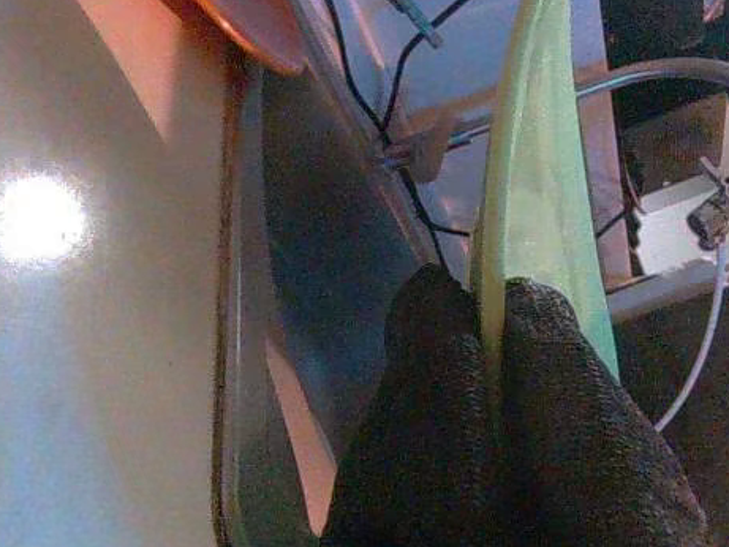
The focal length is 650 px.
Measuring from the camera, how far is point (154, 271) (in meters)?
0.168

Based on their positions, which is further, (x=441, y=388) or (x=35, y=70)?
(x=35, y=70)

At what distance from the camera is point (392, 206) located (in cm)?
59.2

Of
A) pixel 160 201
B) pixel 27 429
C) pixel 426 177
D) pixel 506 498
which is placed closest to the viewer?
pixel 506 498

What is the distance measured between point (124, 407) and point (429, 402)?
0.094m

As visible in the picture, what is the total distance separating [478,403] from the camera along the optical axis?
6.6 centimetres

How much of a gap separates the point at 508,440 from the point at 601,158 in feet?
2.053

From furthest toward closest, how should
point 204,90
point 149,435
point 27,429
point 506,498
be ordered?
1. point 204,90
2. point 149,435
3. point 27,429
4. point 506,498

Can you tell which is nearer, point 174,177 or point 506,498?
point 506,498

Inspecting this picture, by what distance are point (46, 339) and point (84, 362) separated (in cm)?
1.0

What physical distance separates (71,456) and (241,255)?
10.5 centimetres

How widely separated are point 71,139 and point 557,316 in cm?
12.4

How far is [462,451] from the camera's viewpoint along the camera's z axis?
0.061m

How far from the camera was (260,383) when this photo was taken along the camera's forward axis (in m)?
0.205

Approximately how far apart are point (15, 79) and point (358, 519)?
12.6 centimetres

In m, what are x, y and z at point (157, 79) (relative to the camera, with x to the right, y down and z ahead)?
(-0.065, -0.061, 0.206)

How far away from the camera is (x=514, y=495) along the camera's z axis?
6.6 cm

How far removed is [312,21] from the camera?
19.34 inches

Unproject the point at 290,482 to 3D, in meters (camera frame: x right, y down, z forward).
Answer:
(-0.023, 0.066, 0.206)

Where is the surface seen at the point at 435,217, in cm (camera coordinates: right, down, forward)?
(8.4, -6.5, 75.2)

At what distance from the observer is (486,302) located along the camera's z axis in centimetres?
8.1

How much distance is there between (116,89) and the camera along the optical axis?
0.180 m

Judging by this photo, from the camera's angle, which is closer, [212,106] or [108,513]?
[108,513]
